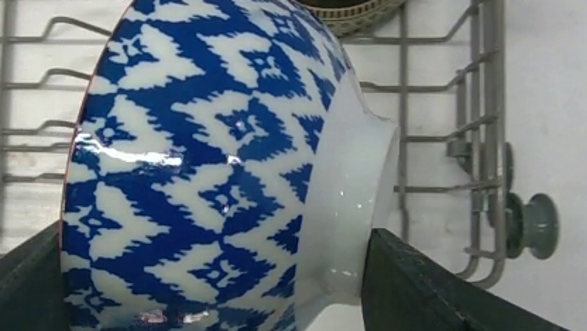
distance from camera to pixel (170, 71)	119 mm
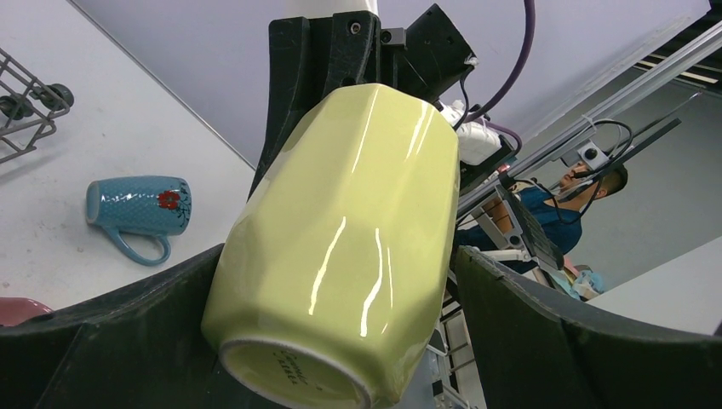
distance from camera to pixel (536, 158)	816 mm
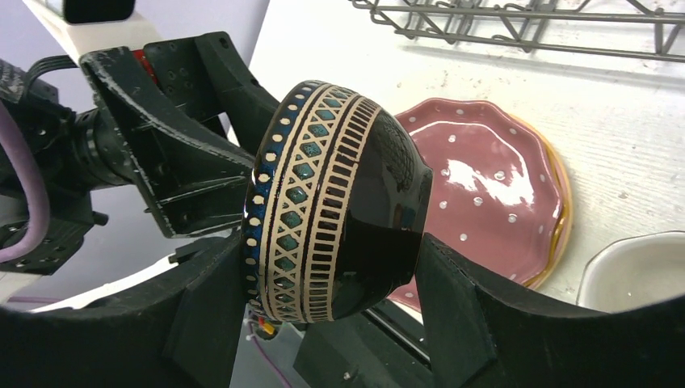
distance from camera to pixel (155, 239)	706 mm
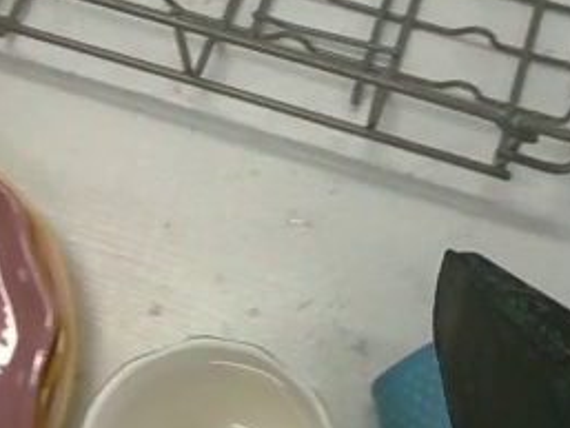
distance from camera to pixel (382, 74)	457 mm
